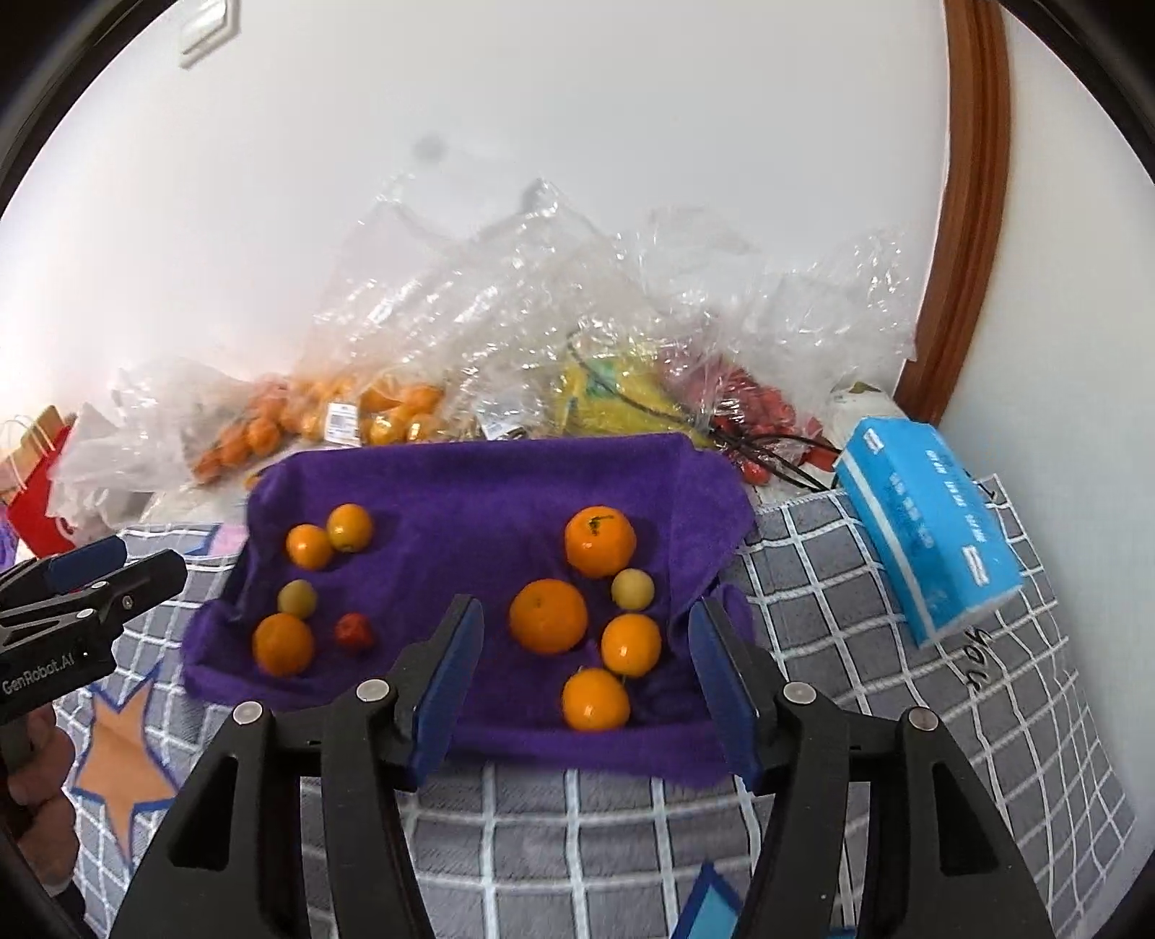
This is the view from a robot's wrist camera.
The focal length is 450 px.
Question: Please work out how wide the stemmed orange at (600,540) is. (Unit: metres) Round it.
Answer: 0.04

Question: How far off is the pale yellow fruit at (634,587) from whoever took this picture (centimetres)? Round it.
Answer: 24

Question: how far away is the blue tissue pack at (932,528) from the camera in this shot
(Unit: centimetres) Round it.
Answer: 21

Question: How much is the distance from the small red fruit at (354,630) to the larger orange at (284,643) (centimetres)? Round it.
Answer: 5

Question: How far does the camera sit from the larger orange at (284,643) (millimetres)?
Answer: 208

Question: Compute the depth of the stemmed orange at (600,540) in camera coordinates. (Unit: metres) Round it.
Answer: 0.25

